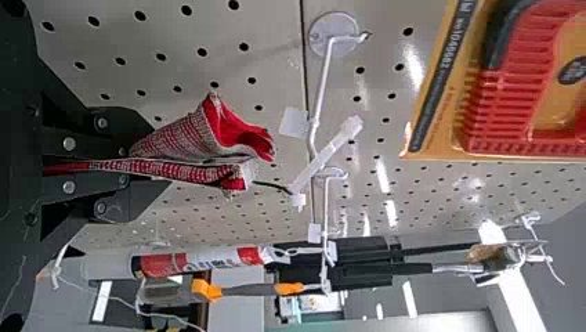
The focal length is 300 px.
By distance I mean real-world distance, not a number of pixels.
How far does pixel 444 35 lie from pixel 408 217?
37.0 centimetres

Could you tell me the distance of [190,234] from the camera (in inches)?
18.41

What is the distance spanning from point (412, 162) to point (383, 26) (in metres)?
0.173

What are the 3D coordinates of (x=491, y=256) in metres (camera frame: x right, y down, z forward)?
(0.283, 0.131, 0.423)

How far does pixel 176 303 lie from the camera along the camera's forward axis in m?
0.436

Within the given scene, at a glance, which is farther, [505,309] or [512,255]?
[505,309]

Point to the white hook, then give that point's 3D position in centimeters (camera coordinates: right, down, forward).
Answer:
[321,90], at (1.6, -4.3, 17.2)

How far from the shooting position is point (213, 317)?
1130 mm

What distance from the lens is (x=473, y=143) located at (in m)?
0.152

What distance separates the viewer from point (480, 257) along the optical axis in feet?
1.417

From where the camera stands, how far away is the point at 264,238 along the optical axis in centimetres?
49.5

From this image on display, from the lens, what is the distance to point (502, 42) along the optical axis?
12.3 cm

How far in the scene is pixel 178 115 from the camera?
0.252 meters

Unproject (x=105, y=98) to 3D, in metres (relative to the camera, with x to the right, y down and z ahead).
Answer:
(-0.147, -0.052, 0.233)

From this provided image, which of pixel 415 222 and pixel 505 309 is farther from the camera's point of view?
pixel 505 309

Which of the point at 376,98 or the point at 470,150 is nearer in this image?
the point at 470,150

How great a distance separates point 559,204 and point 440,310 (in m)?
2.094

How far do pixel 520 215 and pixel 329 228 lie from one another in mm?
295
